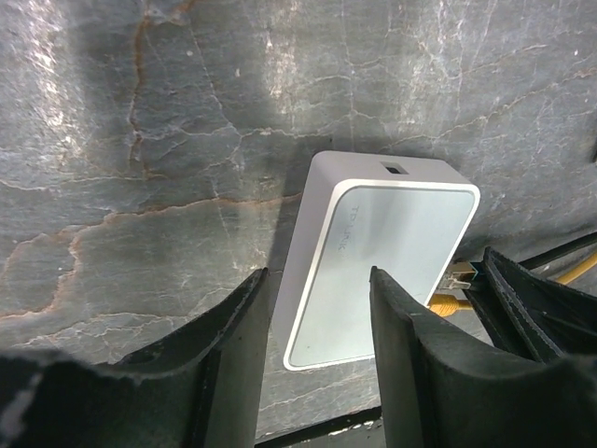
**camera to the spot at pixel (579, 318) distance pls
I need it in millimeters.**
199 mm

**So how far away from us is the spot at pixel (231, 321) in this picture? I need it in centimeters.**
9.3 cm

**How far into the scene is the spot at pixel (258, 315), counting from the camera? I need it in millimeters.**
114 mm

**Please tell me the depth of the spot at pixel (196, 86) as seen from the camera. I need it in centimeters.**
12.4 cm

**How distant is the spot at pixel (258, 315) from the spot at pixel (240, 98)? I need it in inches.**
2.7 in

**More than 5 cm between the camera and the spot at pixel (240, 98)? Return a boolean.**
true

